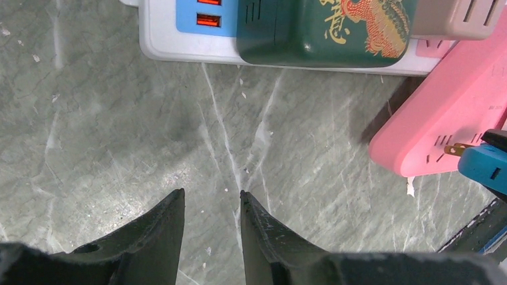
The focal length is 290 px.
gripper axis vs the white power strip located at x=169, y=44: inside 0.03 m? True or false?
false
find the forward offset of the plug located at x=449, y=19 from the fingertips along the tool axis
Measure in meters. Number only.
0.062
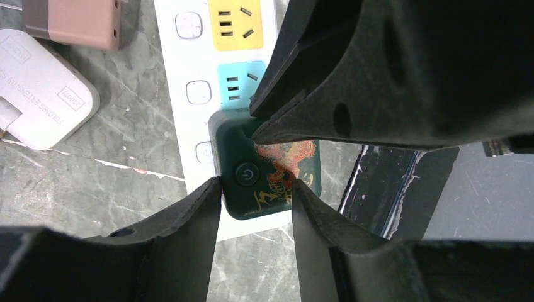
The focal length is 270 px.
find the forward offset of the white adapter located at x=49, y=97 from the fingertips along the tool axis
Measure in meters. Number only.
0.053
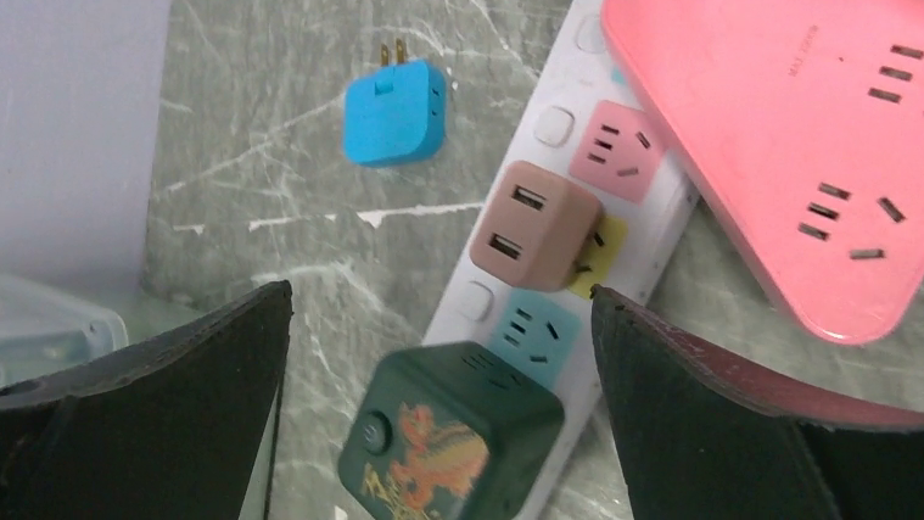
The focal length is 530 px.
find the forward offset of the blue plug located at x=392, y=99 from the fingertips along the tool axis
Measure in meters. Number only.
0.167
